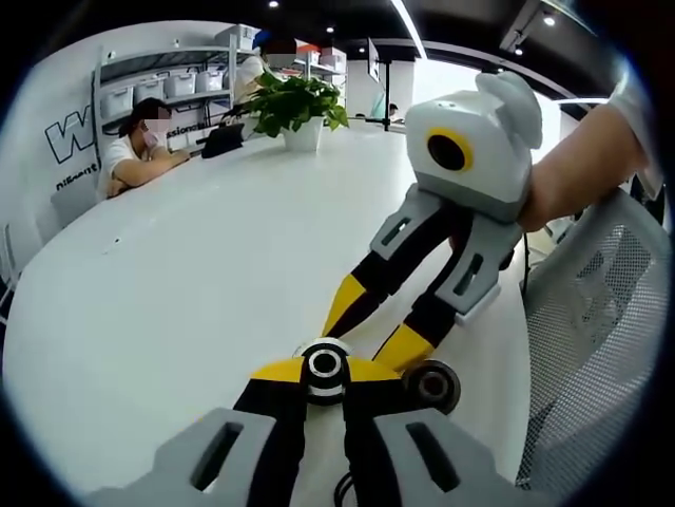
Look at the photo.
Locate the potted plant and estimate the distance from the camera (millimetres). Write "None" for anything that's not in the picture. x=293, y=102, 572 mm
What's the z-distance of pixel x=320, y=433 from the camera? roughly 101 mm
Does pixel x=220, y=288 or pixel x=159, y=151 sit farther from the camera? pixel x=159, y=151
